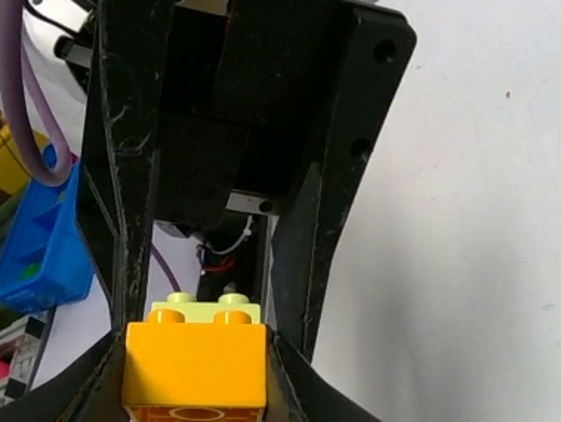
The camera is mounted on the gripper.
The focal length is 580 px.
- Could you estimate how far the point at 431,262 is from the camera? I need it in cm. Return JSON.
- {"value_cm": 47.2}
- Which one is less deep in the scene, the point at 176,246 or the point at 526,105? Return JSON.
- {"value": "point at 526,105"}
- distance from camera to the point at 231,339? I need it in cm. Return JSON.
- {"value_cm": 12.6}
- Distance from the point at 176,246 to the point at 231,339? I need it in cm. Return JSON.
- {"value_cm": 64.0}
- Distance of the point at 61,57 from the lens? I need it in cm. Return JSON.
- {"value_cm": 33.7}
- Depth of the point at 336,233 from the viewer? I need it in cm. Return JSON.
- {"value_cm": 20.0}
- At what distance from the camera does the point at 505,171 appear? I need it in cm. Return JSON.
- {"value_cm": 47.3}
